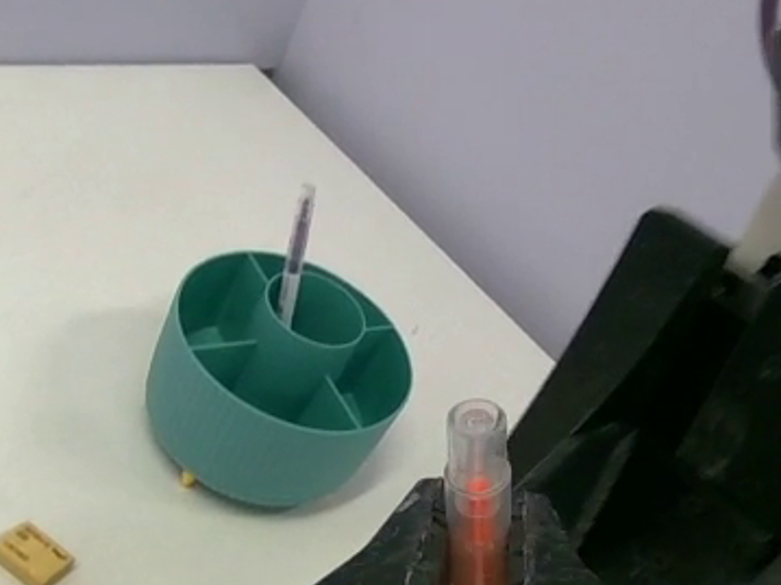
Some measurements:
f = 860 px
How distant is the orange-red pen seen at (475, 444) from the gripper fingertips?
20 millimetres
